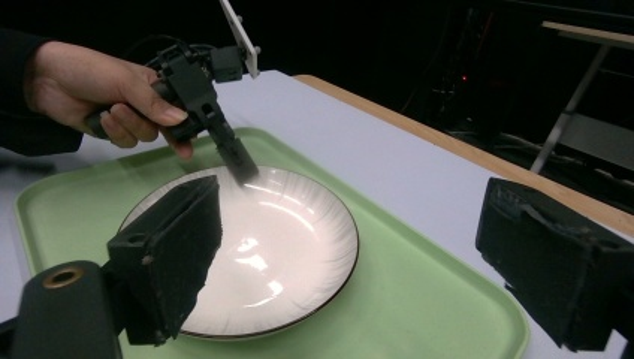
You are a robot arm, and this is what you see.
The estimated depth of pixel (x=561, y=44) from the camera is 165 centimetres.
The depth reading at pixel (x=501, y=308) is 25 centimetres.
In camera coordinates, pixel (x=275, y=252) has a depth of 27 centimetres.
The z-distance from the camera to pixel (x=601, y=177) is 176 centimetres.
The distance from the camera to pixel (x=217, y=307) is 23 centimetres.
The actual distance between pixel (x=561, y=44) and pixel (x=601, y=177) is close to 75 centimetres.
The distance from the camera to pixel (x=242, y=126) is 48 centimetres.
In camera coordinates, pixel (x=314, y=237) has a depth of 29 centimetres.
